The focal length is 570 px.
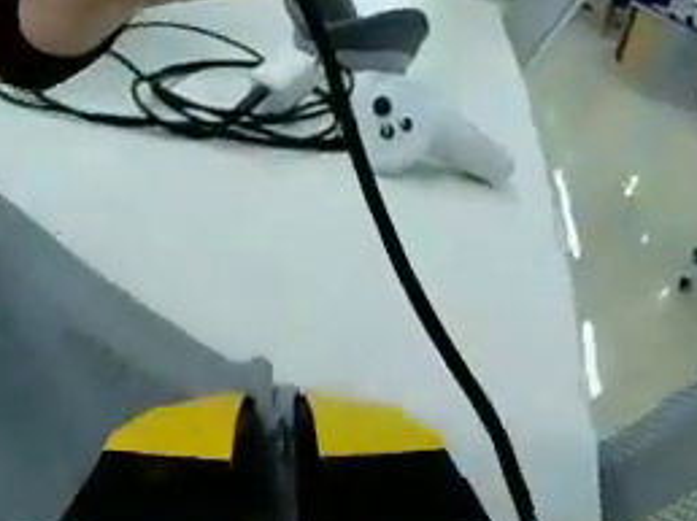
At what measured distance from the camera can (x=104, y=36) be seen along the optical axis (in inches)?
5.07

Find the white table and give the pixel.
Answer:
(260, 209)

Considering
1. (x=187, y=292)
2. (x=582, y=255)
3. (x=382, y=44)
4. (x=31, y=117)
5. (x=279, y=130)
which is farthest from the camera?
(x=582, y=255)

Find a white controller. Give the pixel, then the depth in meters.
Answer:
[420, 133], 0.405 meters

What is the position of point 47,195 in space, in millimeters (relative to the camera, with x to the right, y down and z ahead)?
(-170, -31, 291)

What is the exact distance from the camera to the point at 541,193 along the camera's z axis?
0.46 m

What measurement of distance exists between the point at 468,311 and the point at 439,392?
6.7 cm

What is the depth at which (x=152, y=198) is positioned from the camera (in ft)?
1.05

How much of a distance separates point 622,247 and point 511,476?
2.38 meters

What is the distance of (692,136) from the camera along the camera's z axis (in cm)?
403.7

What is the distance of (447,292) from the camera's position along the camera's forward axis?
32.1cm

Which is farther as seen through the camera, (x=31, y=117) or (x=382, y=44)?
(x=382, y=44)

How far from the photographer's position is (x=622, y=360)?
172.3cm

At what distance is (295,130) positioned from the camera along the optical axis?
1.400ft

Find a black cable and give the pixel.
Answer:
(168,87)

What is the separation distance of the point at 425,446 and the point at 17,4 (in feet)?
0.50

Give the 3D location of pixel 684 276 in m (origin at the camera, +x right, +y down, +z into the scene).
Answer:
(1.478, 0.145, 2.222)

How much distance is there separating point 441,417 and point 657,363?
1.82 metres

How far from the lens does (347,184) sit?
39.3 centimetres

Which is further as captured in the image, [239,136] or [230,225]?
[239,136]
